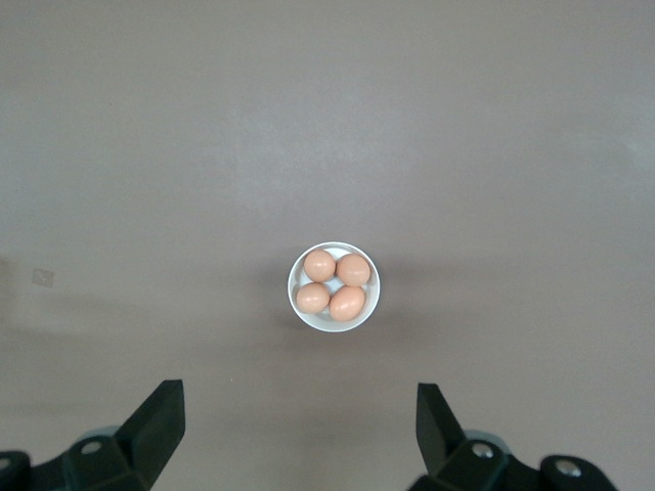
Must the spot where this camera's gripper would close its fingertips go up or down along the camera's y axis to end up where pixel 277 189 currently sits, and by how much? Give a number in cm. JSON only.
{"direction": "up", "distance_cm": 13.9}

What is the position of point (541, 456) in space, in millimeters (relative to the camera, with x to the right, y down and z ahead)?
(322, 319, 597)

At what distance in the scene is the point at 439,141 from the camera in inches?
21.39

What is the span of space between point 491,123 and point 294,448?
0.550 metres

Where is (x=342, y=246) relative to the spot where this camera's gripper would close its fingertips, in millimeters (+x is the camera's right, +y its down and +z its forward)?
(27, -61, 370)

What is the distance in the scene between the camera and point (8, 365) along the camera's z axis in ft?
1.875

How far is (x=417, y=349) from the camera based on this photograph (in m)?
0.577

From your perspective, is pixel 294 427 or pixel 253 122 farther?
pixel 294 427

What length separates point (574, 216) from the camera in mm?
557

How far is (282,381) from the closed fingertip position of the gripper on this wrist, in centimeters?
44.2

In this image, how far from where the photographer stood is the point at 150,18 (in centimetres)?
52.2

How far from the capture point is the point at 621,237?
561mm

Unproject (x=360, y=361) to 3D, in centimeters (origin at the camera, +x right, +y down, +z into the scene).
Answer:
(4.5, 16.7, 57.8)

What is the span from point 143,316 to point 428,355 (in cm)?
41.5

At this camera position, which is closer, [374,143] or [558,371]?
[374,143]

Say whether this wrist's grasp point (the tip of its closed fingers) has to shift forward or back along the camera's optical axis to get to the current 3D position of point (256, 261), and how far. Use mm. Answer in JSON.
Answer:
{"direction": "forward", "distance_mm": 395}

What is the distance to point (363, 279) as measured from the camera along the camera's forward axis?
509 mm

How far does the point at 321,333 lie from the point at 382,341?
88 millimetres

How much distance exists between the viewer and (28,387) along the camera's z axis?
0.575m

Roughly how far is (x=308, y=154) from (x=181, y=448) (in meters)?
0.473

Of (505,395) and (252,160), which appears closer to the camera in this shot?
(252,160)

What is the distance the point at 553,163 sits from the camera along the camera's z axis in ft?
1.798

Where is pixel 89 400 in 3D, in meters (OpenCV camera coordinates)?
(-0.355, 0.227, 0.579)

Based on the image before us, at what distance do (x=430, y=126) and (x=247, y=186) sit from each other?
0.869ft

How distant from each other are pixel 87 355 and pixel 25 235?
191 millimetres
